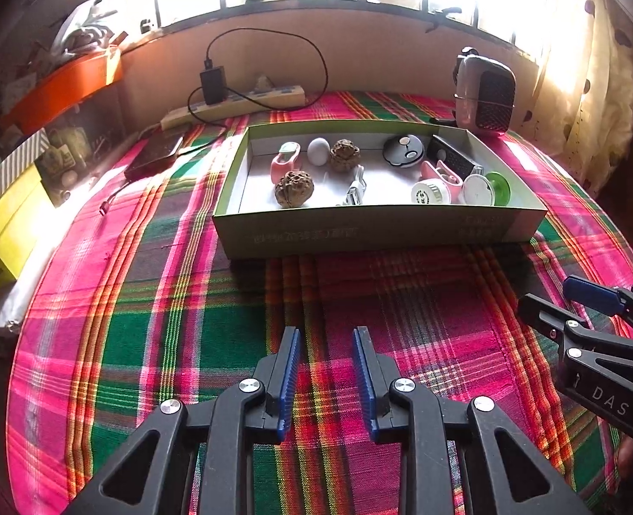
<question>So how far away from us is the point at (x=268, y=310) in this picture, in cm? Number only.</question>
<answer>14.0</answer>
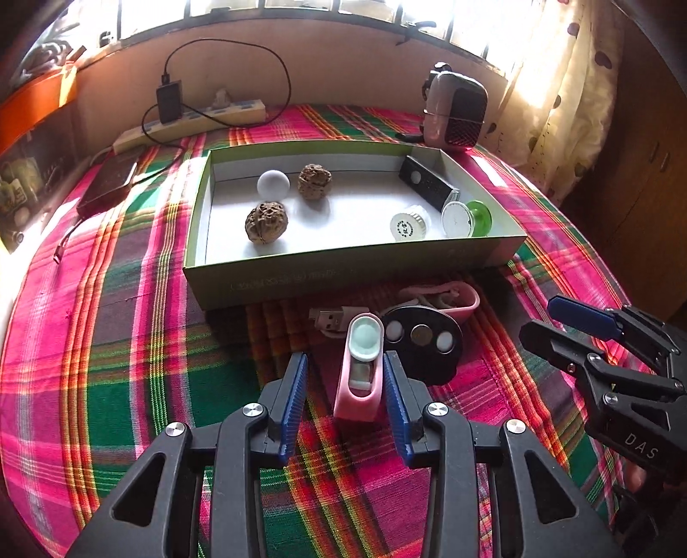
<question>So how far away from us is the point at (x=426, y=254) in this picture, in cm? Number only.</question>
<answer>15.3</answer>
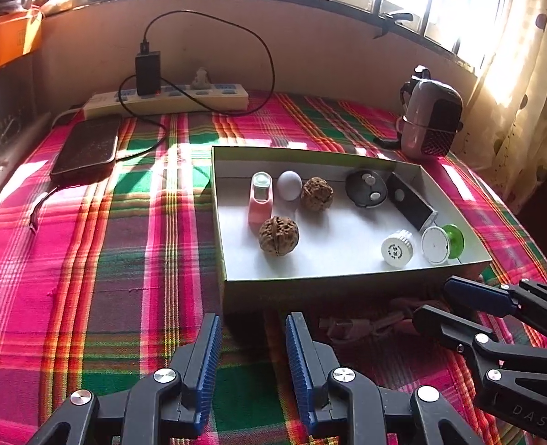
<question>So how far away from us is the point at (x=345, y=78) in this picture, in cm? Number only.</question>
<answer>54.2</answer>
